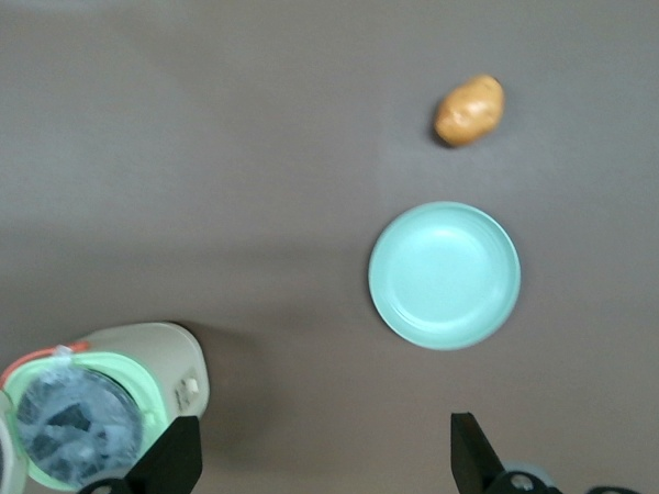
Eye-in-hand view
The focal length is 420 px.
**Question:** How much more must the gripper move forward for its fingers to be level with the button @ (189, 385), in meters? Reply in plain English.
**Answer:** The button @ (189, 385) lies ahead of the gripper tips, along the gripper axis, by 0.369 meters.

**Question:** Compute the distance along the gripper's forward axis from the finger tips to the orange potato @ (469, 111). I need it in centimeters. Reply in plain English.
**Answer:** The gripper's remaining advance to be level with the orange potato @ (469, 111) is 37.4 centimeters.

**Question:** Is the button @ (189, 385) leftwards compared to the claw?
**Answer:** yes

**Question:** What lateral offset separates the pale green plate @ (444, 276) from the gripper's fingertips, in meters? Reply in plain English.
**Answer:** The lateral shift required before the jaws line up with the pale green plate @ (444, 276) is 0.127 meters right.

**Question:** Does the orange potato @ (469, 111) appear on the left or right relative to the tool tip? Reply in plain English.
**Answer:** The orange potato @ (469, 111) is positioned to the gripper's right.

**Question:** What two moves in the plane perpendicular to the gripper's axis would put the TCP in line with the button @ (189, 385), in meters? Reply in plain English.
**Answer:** To center the button @ (189, 385) on the tool axis, the gripper moves 0.207 meters left and 0.152 meters down.

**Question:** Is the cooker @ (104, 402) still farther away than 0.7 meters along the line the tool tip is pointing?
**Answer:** no

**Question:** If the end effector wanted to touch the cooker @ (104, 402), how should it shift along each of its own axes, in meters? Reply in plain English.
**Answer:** In gripper coordinates, the offset from the fingertips to the cooker @ (104, 402) is 0.259 meters left, 0.130 meters down and 0.275 meters forward.

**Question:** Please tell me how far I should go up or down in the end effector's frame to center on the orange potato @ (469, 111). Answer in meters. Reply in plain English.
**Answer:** The up/down move of the end effector in its own frame that lines it up with the orange potato @ (469, 111) is 0.189 meters up.

